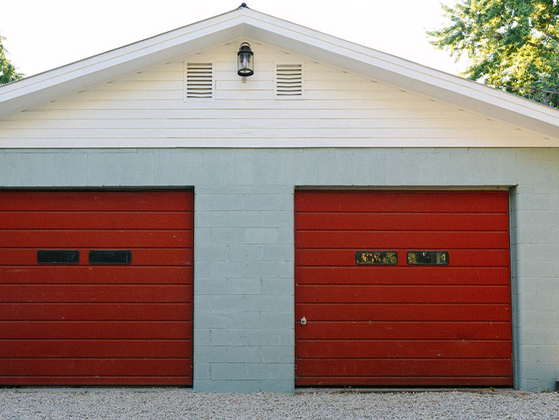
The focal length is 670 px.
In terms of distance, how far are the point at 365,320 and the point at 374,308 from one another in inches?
7.0

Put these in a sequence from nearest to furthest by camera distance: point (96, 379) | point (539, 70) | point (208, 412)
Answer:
1. point (208, 412)
2. point (96, 379)
3. point (539, 70)

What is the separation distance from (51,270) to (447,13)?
70.4 feet

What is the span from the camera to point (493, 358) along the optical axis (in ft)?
25.5

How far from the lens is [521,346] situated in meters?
7.65

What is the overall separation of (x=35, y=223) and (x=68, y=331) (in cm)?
129

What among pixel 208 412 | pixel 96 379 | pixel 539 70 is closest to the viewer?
pixel 208 412

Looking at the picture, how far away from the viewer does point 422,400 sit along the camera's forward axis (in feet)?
22.9

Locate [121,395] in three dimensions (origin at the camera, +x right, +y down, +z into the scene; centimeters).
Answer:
(-167, 195, 704)

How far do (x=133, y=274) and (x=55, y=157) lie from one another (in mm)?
1601

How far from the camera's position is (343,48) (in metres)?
7.35

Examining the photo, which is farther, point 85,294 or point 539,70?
point 539,70

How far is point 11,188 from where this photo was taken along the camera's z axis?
296 inches

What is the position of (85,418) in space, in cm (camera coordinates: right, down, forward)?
(-175, 187, 599)

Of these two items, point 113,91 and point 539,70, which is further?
point 539,70

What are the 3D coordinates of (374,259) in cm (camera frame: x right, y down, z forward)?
(109, 56, 783)

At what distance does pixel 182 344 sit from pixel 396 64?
12.8 ft

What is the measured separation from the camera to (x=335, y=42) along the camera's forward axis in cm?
734

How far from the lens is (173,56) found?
7.56m

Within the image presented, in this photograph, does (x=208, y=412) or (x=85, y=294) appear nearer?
(x=208, y=412)

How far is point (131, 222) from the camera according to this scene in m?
7.66

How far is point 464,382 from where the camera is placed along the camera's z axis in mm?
7738

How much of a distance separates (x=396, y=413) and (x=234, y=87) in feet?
12.8
